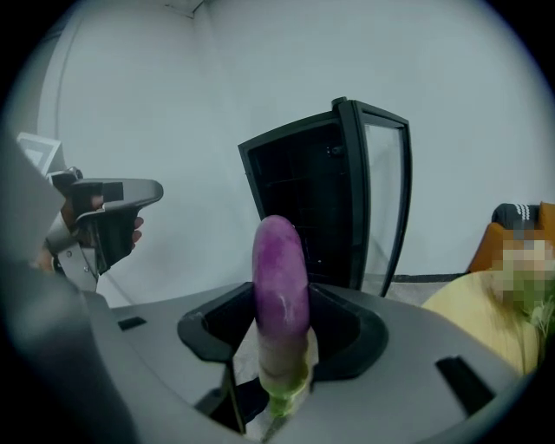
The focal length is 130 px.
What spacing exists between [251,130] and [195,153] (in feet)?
1.183

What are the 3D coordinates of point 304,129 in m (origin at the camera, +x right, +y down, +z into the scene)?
(0.065, -0.247, 0.313)

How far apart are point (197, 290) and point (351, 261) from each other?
869 mm

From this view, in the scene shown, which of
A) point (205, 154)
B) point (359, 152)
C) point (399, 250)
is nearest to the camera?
point (359, 152)

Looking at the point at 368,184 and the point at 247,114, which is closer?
the point at 368,184

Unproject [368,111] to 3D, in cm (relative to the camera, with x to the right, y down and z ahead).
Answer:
(20.3, -25.2, 21.6)

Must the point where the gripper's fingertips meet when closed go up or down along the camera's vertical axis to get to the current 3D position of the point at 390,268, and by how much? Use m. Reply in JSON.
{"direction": "down", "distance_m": 0.200}

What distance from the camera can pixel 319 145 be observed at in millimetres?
369

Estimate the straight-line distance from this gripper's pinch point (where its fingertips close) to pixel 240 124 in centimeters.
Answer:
92.4

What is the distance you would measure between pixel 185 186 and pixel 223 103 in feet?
1.997

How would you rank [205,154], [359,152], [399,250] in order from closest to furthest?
1. [359,152]
2. [399,250]
3. [205,154]

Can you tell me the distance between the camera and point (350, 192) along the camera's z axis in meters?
0.291

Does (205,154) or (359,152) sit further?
(205,154)

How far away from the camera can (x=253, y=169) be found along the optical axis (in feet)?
1.494

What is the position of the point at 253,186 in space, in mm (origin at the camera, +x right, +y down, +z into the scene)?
(-100, -128, 472)

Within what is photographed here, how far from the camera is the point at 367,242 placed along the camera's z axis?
1.035ft

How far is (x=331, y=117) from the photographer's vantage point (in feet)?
0.873

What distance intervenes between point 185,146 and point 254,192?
551 mm

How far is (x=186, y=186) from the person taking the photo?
632 millimetres

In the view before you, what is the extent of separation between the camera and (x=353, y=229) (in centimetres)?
32.5

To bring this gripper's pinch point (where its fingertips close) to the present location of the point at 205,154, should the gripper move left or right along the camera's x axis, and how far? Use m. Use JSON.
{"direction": "left", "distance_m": 0.455}

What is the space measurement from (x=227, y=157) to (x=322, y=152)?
70.2 cm

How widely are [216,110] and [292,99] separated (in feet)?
1.747

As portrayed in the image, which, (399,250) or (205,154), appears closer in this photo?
(399,250)

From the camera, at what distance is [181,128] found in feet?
1.813

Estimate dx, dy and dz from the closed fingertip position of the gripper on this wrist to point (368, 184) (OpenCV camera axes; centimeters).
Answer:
(20.3, -13.4, 14.9)

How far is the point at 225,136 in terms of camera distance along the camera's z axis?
2.513 feet
